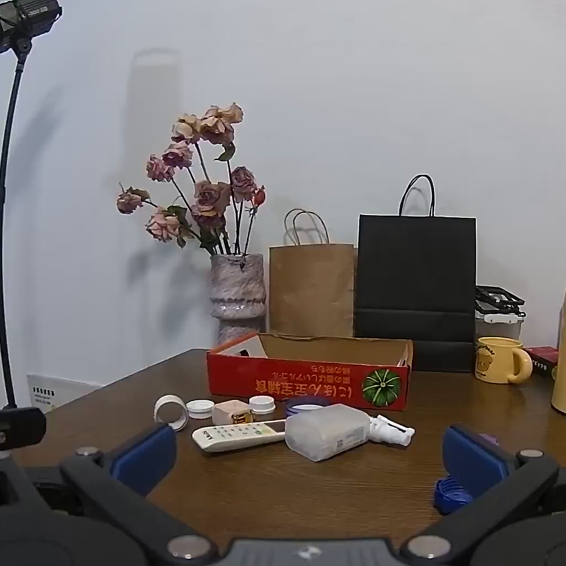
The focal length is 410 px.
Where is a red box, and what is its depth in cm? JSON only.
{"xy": [366, 373], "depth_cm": 60.2}
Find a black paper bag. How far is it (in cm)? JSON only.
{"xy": [415, 271], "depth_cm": 82.6}
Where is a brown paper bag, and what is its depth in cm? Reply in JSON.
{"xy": [311, 276], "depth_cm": 92.3}
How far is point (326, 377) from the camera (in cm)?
61.7
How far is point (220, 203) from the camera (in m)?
0.81
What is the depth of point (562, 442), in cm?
45.4
